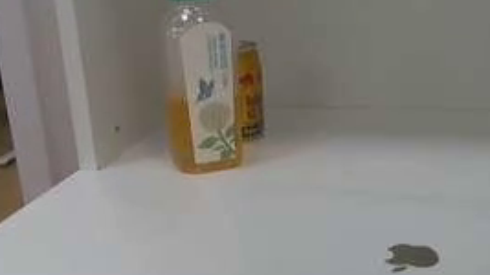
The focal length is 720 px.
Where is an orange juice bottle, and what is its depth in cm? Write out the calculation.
Position in the image: (199, 41)
Edges: (165, 50), (233, 46)
Size in pixels = √((233 − 165)² + (50 − 46)²) = 68 px
Actual size ≈ 5.6 cm
Distance from the camera = focal length × actual size / size in pixels = 720 × 5.6 / 68 = 59.3 cm
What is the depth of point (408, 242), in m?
0.446
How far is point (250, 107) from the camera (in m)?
0.700
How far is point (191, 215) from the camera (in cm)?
53.0
